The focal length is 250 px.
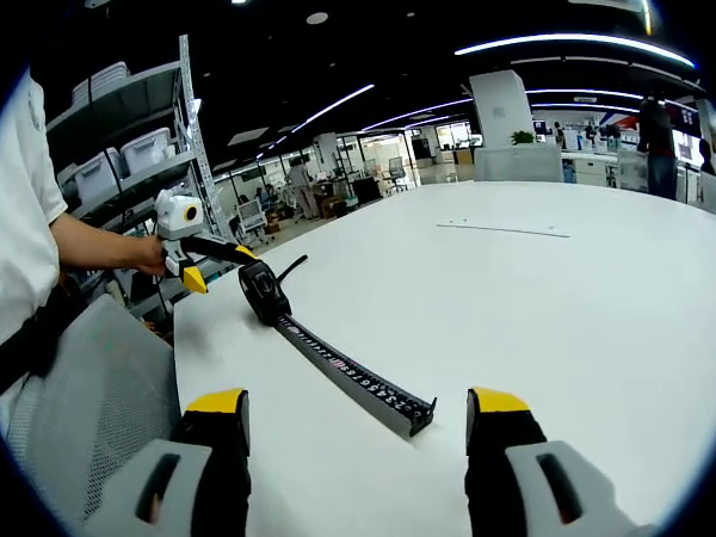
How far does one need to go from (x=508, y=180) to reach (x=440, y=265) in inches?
33.19

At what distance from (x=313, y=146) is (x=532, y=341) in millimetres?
5982

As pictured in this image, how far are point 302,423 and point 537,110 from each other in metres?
6.957

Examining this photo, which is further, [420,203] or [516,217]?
[420,203]

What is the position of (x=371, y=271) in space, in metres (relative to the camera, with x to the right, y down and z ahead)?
(0.023, 0.005, 0.415)

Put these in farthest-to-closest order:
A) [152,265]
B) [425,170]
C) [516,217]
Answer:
[425,170] > [516,217] > [152,265]

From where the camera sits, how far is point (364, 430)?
16.1 cm

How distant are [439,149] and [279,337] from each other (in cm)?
592.1

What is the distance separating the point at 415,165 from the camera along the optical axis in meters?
5.279

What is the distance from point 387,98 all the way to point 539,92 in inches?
145.36

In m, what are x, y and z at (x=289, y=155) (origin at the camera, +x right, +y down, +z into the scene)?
(-1.601, -2.635, 5.315)

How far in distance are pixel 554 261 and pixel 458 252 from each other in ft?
0.529

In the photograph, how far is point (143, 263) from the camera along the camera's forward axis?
1.039 feet

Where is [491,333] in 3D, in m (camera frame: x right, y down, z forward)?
(0.129, 0.063, 0.214)

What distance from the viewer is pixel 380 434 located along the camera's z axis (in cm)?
15.4

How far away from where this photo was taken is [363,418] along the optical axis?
0.172m

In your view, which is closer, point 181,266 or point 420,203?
point 181,266

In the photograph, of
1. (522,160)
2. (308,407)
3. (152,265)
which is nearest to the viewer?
(308,407)

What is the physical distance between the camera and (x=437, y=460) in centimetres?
12.3

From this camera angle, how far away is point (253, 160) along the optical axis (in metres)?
5.160

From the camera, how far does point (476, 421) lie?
0.103 m

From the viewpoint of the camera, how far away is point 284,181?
5.388 metres

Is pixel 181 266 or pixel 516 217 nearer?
pixel 181 266
